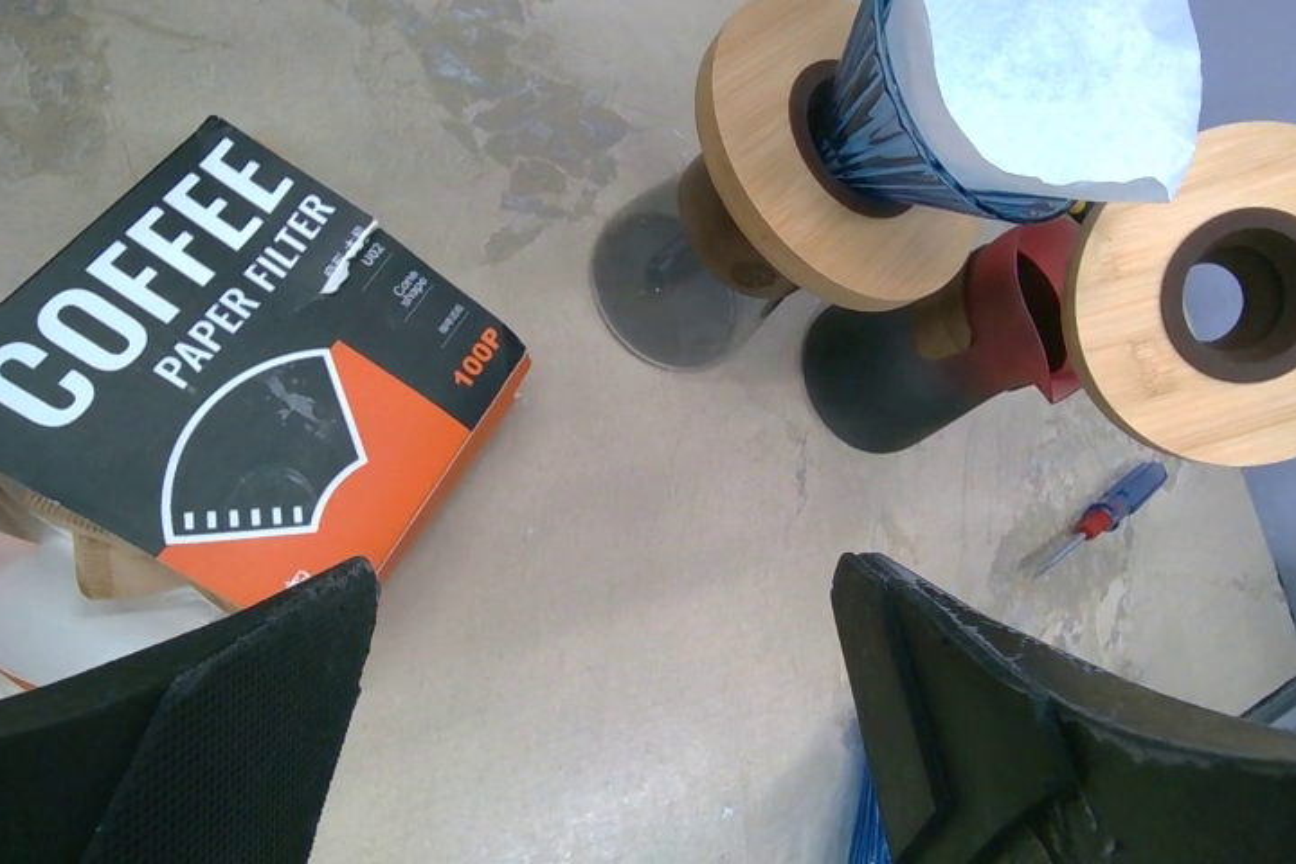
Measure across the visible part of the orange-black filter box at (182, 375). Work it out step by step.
True size: about 13.3 cm
Endpoints: (48, 265), (397, 551)
Size in pixels = sqrt((397 - 48)^2 + (551 - 265)^2) = 451 px
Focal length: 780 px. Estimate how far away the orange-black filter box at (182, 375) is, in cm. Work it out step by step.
Distance from the camera = focal length * true size / size in pixels = 780 * 13.3 / 451 = 23.0 cm
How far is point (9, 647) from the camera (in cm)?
23.6
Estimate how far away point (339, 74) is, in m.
0.34
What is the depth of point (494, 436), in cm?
33.3
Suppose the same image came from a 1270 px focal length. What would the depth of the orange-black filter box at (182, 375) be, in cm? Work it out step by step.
Distance from the camera = focal length * true size / size in pixels = 1270 * 13.3 / 451 = 37.5 cm
